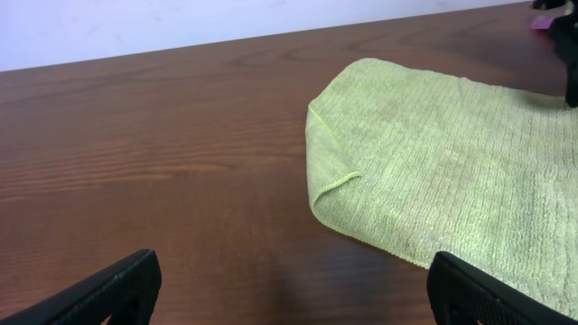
1. Is the spot at (22,83) nearer the camera than the spot at (564,167) is? True or false?
false
2. Is the spot at (137,301) nearer the camera than the spot at (181,146) is? True or false?
true
3. Is the spot at (353,261) nearer the camera than the spot at (4,190) is? True or false?
true
4. The spot at (22,83) and the spot at (353,261): distance (inches)?
approximately 24.5 inches
5. Report the depth value at the spot at (349,78). In inches, please.
approximately 17.0 inches
6. Measure how far the spot at (4,190) and the spot at (181,146) are from each other. In inches, please.
approximately 7.6 inches
7. how far apart the spot at (349,78) and the spot at (564,167)
In inches, please.
approximately 10.6 inches
